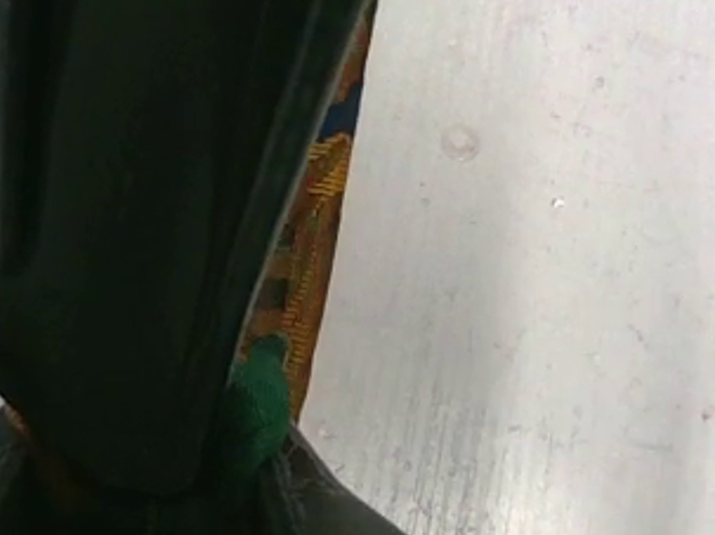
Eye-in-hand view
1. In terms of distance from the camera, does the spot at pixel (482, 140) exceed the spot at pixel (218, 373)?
Yes.
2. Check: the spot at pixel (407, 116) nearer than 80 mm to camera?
No.
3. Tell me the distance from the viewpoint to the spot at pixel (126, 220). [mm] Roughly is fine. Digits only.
87
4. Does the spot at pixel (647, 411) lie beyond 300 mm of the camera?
No.
